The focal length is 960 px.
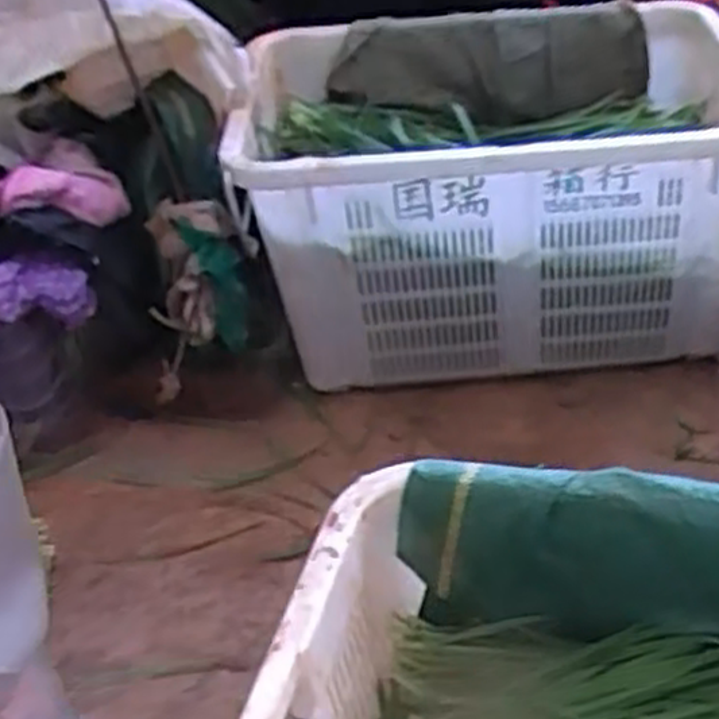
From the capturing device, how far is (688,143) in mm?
1073

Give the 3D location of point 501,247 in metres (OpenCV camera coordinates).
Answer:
(0.174, -0.133, 1.173)

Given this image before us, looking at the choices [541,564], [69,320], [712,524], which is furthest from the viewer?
[69,320]

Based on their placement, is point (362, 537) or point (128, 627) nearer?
point (362, 537)

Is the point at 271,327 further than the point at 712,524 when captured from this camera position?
Yes

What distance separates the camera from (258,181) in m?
1.10

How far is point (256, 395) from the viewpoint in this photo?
1332 millimetres

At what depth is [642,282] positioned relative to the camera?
47.57 inches

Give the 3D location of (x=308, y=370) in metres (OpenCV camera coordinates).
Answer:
(-0.064, 0.018, 1.324)

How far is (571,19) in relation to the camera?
4.495 ft

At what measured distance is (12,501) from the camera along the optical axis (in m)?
0.35

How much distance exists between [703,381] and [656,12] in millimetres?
523

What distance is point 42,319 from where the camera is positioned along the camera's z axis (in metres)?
1.20

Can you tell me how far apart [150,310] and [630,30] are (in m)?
0.77

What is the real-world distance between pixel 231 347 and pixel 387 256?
26.6 cm

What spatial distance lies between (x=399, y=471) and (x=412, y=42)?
83.7 cm

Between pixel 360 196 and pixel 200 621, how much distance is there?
0.49 m

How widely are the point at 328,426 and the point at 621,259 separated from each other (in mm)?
441

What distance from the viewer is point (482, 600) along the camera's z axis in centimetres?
72.2

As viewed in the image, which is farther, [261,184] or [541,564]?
[261,184]

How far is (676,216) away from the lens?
115.2 centimetres

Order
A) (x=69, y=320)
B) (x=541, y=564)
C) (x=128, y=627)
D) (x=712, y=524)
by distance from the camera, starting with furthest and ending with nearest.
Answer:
(x=69, y=320) → (x=128, y=627) → (x=541, y=564) → (x=712, y=524)

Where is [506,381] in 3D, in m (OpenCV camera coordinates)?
(0.201, 0.030, 1.296)
